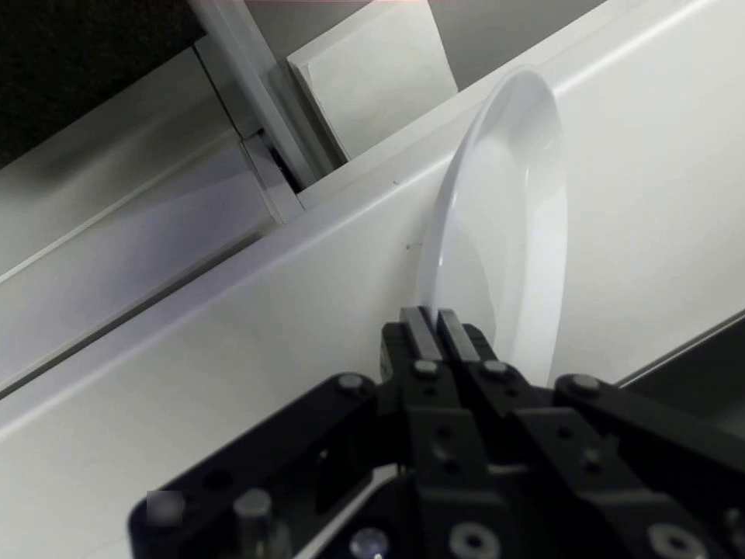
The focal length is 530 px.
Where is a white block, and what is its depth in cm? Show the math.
Position in the image: (372, 68)
Edges: (316, 109), (438, 33)
Apparent size = sqrt((438 - 316)**2 + (109 - 33)**2) = 144 px
Real size ~ 11.1 cm
Depth = focal length * real size / apparent size = 530 * 11.1 / 144 = 40.9 cm
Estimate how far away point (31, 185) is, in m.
0.75
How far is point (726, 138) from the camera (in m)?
0.35
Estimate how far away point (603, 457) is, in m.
0.09
